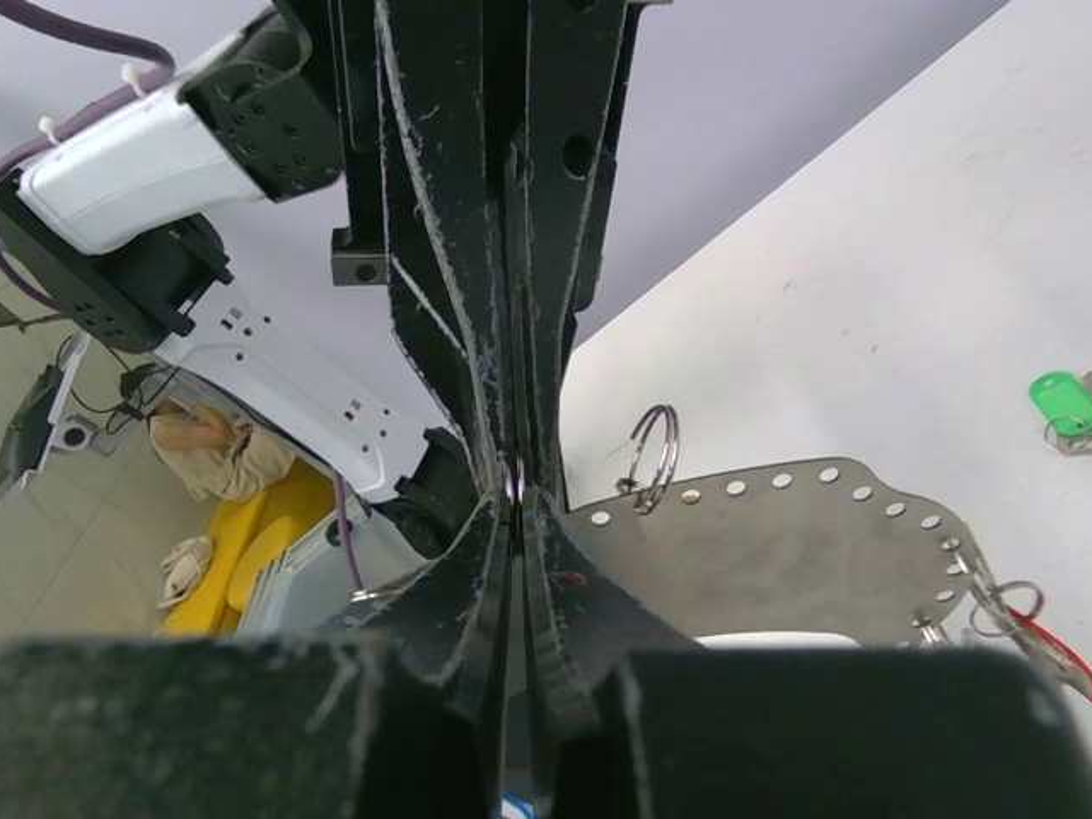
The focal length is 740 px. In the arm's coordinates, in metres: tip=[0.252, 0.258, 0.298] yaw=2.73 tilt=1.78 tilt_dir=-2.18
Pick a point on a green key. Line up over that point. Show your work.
Green key: pixel (1058, 393)
Where the gripper would land: below the picture
Gap right in the picture ≈ 0.135 m
Gap up in the picture ≈ 0.212 m
Picture right, in the arm's axes = (cos(yaw), sin(yaw)) = (cos(2.73), sin(2.73)) = (-0.916, 0.400)
Picture up, in the arm's axes = (-sin(yaw), cos(yaw)) = (-0.400, -0.916)
Move = gap right × picture right + gap up × picture up = 0.135 × (-0.916, 0.400) + 0.212 × (-0.400, -0.916) = (-0.208, -0.140) m
New position = tip + move = (0.252, 0.258) + (-0.208, -0.140) = (0.044, 0.118) m
Length of the move = √((-0.208)² + (-0.140)²) = 0.251 m
Already lined up (within 0.02 m)? 0.251 ≥ 0.02, so no
